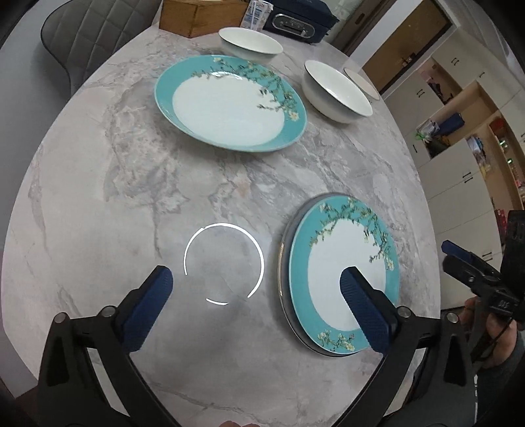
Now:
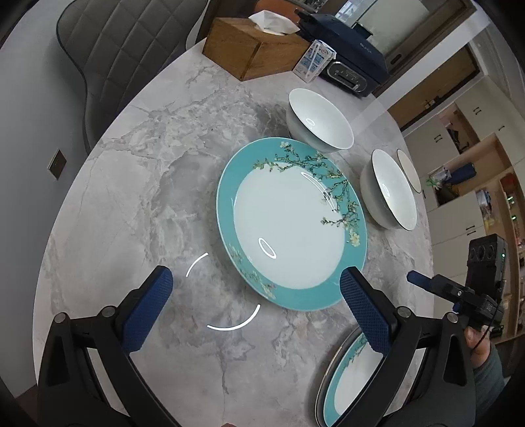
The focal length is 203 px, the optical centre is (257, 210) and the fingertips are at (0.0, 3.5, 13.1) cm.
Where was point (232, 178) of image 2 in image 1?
[169, 81]
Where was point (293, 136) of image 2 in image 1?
[225, 54]
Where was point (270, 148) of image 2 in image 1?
[205, 63]
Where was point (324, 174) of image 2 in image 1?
[258, 77]
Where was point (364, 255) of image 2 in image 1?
[304, 125]
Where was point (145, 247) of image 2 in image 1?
[106, 130]
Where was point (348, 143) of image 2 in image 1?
[276, 50]
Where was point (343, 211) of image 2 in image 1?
[280, 99]
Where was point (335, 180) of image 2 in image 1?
[269, 79]
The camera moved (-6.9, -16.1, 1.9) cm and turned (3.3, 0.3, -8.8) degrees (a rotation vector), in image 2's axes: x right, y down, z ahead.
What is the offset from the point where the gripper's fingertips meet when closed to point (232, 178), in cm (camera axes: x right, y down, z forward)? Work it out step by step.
Same point in image 1: (169, 81)
Lens distortion: too large to triangulate
Depth ≈ 22.7 cm
Right of the camera = (x - centre x) × depth / focal length = (232 - 257) × 22.7 / 203 = -2.8 cm
Down from the camera = (y - centre y) × depth / focal length = (178 - 210) × 22.7 / 203 = -3.6 cm
Offset = (right, down, depth) - fingertips = (-2.8, -3.6, 22.7) - (0.0, 3.5, 13.1) = (-2.8, -7.1, 9.6) cm
Between the fingers? no
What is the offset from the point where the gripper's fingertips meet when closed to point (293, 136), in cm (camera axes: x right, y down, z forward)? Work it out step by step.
Same point in image 1: (225, 54)
Lens distortion: too large to triangulate
Depth ≈ 29.5 cm
Right of the camera ≈ 5.5 cm
Down from the camera ≈ -11.4 cm
Offset = (right, down, depth) - fingertips = (5.5, -11.4, 29.5) - (0.0, 3.5, 13.1) = (5.5, -14.9, 16.4) cm
Between the fingers? no
